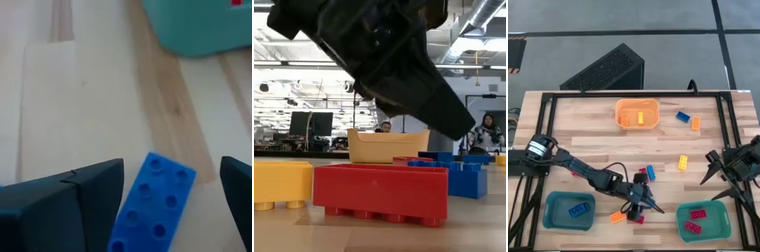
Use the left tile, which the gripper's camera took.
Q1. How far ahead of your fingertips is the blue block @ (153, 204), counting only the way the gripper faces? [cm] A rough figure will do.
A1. 1 cm

